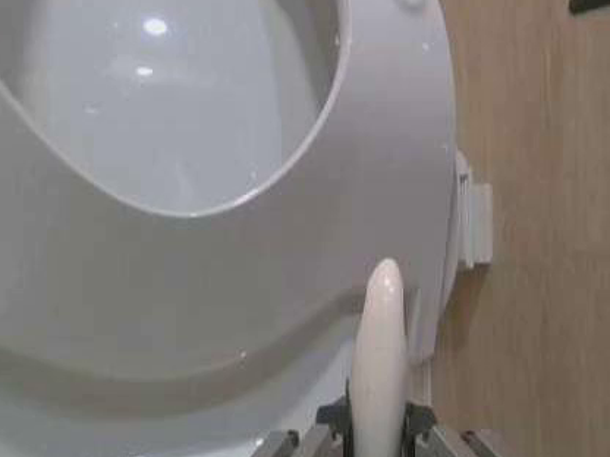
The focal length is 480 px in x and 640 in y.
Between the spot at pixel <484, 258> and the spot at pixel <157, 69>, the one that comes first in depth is the spot at pixel <157, 69>.
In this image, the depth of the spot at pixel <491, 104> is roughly 67.1 centimeters.
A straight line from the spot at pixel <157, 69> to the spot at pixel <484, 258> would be 49.1 centimeters long.
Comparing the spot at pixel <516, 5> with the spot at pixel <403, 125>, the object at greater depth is the spot at pixel <516, 5>.
